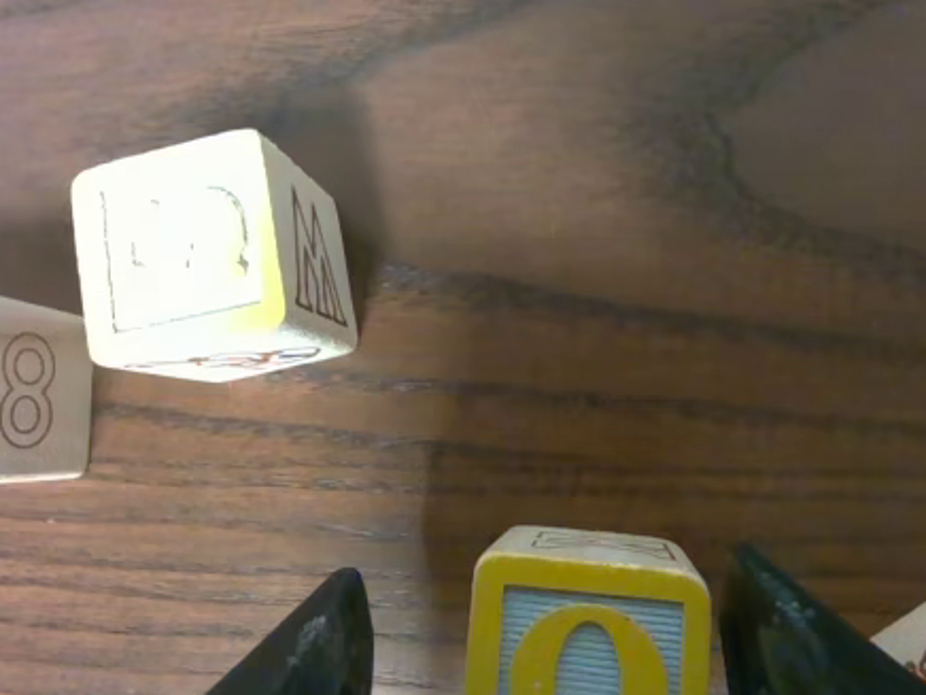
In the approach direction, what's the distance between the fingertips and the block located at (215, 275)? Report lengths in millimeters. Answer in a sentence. In the pointing direction, the distance still to close between the jaws and the block located at (215, 275) is 20 millimeters.
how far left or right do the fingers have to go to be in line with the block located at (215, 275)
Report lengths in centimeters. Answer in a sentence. Lining my fingers up with the block located at (215, 275) takes a sideways move of 4.3 centimeters to the left.
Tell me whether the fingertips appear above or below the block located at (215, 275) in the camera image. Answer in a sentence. The fingertips appear below the block located at (215, 275) in the camera image.
